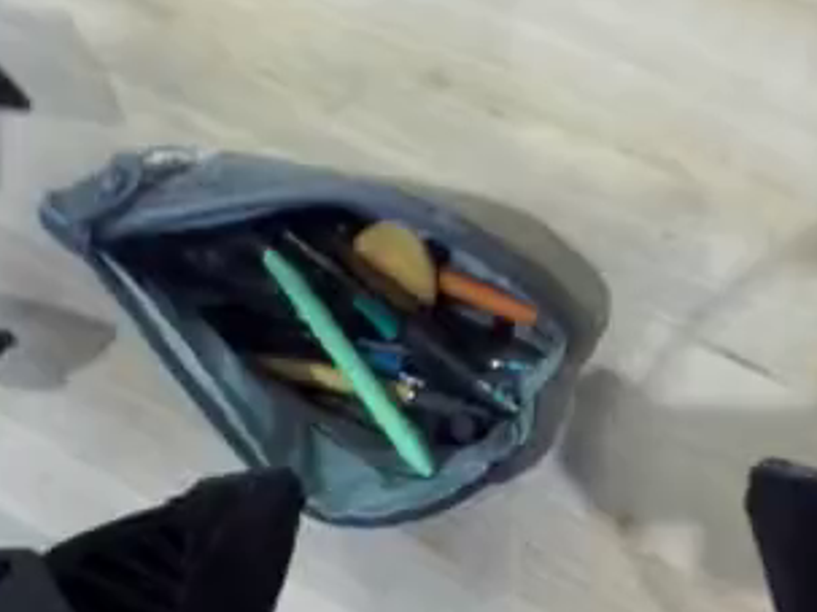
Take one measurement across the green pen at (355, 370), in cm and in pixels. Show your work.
Real size ≈ 11.4 cm
Edges: (266, 248), (431, 474)
Apparent size = √((431 - 266)² + (474 - 248)²) = 280 px
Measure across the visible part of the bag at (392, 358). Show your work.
Real size ≈ 18.2 cm
Edges: (120, 303), (570, 395)
Apparent size = √((570 - 120)² + (395 - 303)²) = 459 px
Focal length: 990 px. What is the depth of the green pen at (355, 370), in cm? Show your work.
Depth = focal length · real size / apparent size = 990 · 11.4 / 280 = 40.3 cm
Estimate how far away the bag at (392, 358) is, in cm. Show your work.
Depth = focal length · real size / apparent size = 990 · 18.2 / 459 = 39.3 cm
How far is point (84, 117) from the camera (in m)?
0.474
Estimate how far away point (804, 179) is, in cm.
38.7
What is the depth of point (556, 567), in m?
0.431
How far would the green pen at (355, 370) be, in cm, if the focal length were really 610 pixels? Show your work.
Depth = focal length · real size / apparent size = 610 · 11.4 / 280 = 24.8 cm
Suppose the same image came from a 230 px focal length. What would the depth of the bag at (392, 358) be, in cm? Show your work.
Depth = focal length · real size / apparent size = 230 · 18.2 / 459 = 9.1 cm
